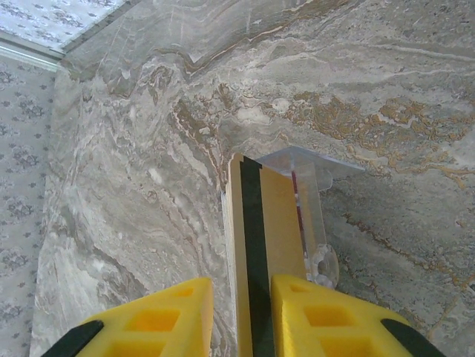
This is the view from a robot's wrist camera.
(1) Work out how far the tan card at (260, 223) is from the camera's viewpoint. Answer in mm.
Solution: Approximately 98 mm
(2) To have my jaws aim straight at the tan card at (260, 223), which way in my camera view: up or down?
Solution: Up
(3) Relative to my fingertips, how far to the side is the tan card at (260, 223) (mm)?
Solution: Right 6 mm
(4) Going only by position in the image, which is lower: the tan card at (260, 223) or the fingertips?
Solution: The fingertips
